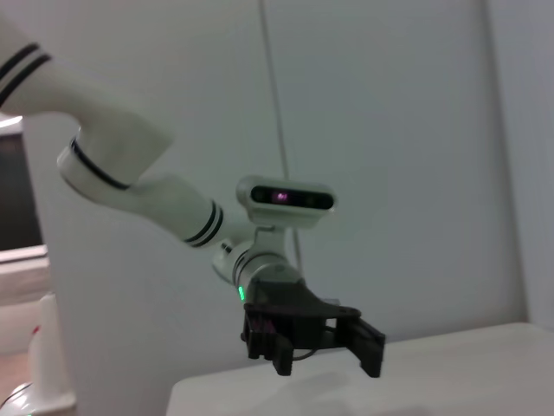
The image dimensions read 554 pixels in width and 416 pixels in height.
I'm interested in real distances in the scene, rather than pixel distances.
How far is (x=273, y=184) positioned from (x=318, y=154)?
359 millimetres

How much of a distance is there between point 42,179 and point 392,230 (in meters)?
0.56

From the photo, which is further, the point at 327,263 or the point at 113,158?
the point at 327,263

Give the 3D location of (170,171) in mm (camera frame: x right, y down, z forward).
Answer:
(-179, -62, 834)

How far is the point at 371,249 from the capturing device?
86.2 centimetres

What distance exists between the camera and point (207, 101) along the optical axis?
83.5 centimetres

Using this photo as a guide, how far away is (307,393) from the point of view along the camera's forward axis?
70.0 centimetres

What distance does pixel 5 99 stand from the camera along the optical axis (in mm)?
469

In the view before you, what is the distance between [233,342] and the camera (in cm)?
85.0

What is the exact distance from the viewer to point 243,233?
633 millimetres

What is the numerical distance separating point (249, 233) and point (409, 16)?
1.568 feet

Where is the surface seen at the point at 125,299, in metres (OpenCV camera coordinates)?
(-0.250, 0.141, 0.836)

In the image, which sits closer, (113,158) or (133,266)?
(113,158)

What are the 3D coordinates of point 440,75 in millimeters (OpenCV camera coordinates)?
(257, -220, 862)

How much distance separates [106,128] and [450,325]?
2.082 ft

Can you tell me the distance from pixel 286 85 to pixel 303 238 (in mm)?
249

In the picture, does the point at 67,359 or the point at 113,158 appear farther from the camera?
the point at 67,359

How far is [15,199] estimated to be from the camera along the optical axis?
4.97 metres

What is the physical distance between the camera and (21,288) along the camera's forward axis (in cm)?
510.9

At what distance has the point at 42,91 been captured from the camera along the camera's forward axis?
1.572 feet

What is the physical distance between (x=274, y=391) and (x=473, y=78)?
0.58 m
